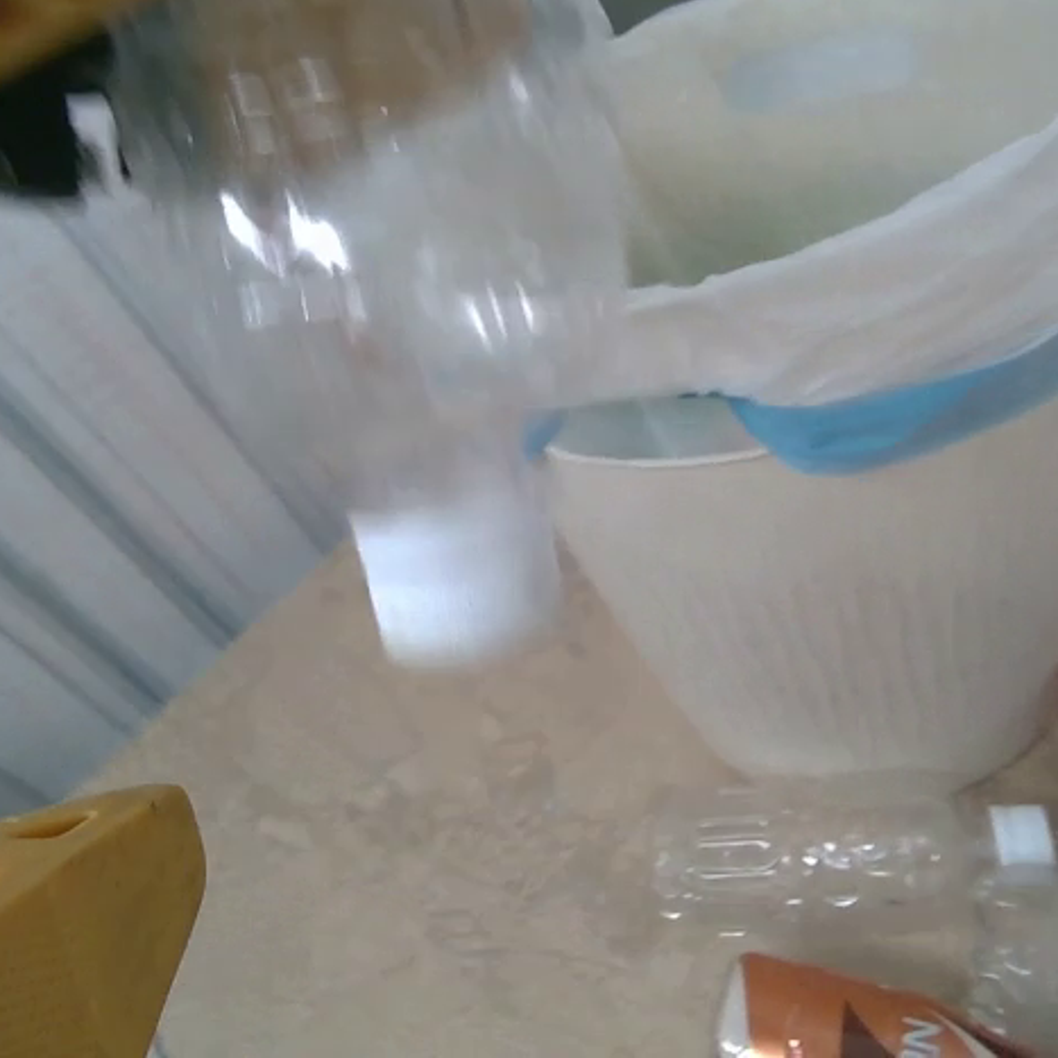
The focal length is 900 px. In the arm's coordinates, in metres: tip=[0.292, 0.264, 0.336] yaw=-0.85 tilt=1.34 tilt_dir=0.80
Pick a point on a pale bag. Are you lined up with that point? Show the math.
Pale bag: at (891, 288)
Going straight down, the gripper lands: below the picture
Gap right in the picture ≈ 0.052 m
Gap up in the picture ≈ 0.147 m
Picture right, in the arm's axes = (cos(yaw), sin(yaw)) = (cos(-0.85), sin(-0.85)) = (0.660, -0.751)
Picture up, in the arm's axes = (-sin(yaw), cos(yaw)) = (0.751, 0.660)
Move = gap right × picture right + gap up × picture up = 0.052 × (0.660, -0.751) + 0.147 × (0.751, 0.660) = (0.145, 0.058) m
Goal = tip + move = (0.292, 0.264) + (0.145, 0.058) = (0.437, 0.322) m
Length of the move = √(0.145² + 0.058²) = 0.156 m
Lined up (within 0.02 m)? 0.156 ≥ 0.02, so no
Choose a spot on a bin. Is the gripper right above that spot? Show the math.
Bin: at (868, 606)
Going straight down, the gripper lands: below the picture
Gap right in the picture ≈ 0.028 m
Gap up in the picture ≈ 0.163 m
Picture right, in the arm's axes = (cos(yaw), sin(yaw)) = (cos(-0.85), sin(-0.85)) = (0.660, -0.751)
Picture up, in the arm's axes = (-sin(yaw), cos(yaw)) = (0.751, 0.660)
Move = gap right × picture right + gap up × picture up = 0.028 × (0.660, -0.751) + 0.163 × (0.751, 0.660) = (0.141, 0.087) m
Goal = tip + move = (0.292, 0.264) + (0.141, 0.087) = (0.433, 0.351) m
Length of the move = √(0.141² + 0.087²) = 0.166 m
Lined up (within 0.02 m)? 0.166 ≥ 0.02, so no
